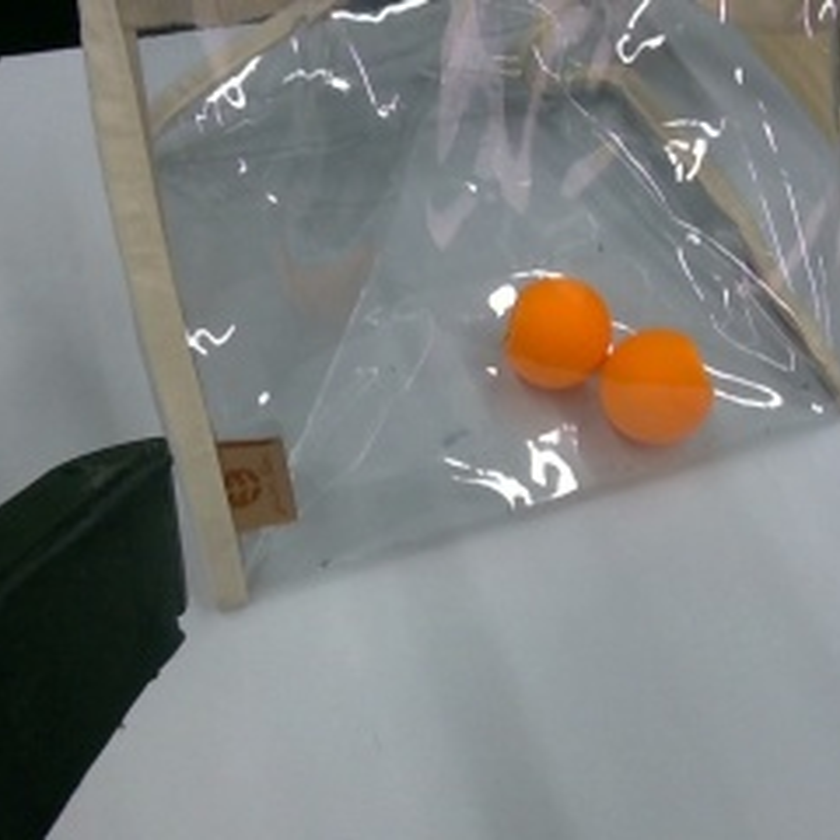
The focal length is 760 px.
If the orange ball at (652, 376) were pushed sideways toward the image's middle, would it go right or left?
left
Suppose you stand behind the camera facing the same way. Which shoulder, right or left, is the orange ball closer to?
right
